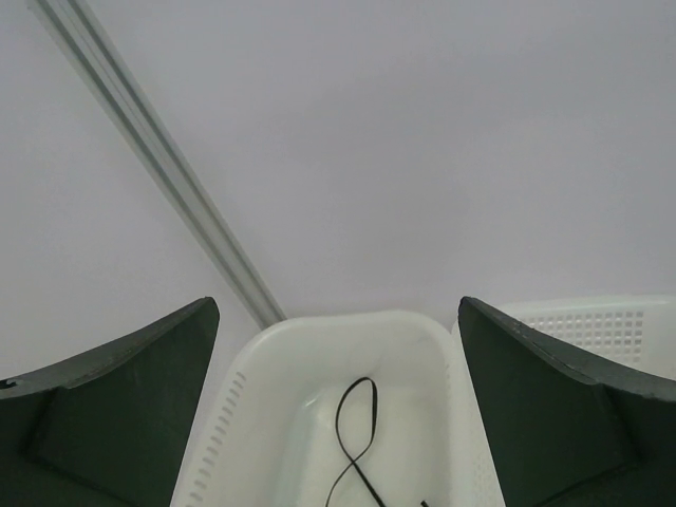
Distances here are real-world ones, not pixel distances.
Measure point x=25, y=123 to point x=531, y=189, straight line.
0.443 metres

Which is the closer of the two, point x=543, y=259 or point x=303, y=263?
Point x=543, y=259

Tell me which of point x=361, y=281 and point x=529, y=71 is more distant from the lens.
Point x=361, y=281

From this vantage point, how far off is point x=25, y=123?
0.320 metres

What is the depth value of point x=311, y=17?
0.331 metres

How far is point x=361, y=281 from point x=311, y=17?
0.307 metres

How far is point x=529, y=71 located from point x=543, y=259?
0.213 metres

